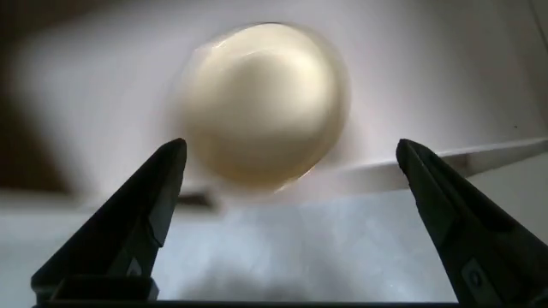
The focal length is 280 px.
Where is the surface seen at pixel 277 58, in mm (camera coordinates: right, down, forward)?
(4, -80, 238)

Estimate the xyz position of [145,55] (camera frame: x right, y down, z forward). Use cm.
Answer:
(-12.8, -9.9, 28.2)

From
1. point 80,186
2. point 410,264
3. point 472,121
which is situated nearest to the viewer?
point 472,121

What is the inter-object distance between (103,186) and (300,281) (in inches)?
18.42

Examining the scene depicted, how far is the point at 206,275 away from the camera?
25.59 inches

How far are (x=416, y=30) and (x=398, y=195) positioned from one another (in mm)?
435

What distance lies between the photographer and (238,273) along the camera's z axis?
63.2 cm

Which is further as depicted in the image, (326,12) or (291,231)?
(291,231)

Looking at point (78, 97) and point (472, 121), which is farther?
point (78, 97)

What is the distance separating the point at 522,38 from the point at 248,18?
0.21 m

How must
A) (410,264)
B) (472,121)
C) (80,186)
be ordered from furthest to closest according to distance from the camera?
(410,264) > (80,186) > (472,121)

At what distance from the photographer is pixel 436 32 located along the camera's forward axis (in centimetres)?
20.2

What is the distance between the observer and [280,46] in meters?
0.24

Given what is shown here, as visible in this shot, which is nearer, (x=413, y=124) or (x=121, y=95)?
(x=413, y=124)

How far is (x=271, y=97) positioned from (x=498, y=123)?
0.16m

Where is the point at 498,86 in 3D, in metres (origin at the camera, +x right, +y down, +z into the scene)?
(0.155, -0.045, 0.190)

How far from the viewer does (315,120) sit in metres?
0.22

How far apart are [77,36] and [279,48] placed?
0.768ft

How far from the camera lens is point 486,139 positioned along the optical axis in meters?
0.19

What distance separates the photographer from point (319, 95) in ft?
0.72

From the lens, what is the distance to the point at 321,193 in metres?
0.47

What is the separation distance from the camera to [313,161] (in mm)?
220

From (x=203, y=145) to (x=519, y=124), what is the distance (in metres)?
0.23
